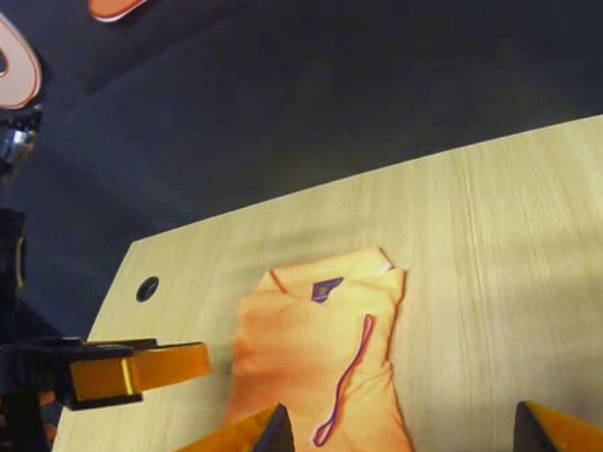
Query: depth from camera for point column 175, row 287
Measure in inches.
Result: 26.6 in
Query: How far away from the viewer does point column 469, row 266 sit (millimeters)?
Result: 417 mm
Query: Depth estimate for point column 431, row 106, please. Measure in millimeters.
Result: 494 mm
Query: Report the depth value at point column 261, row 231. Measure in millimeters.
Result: 662 mm
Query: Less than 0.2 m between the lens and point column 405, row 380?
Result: No
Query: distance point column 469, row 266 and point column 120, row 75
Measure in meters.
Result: 0.504 m
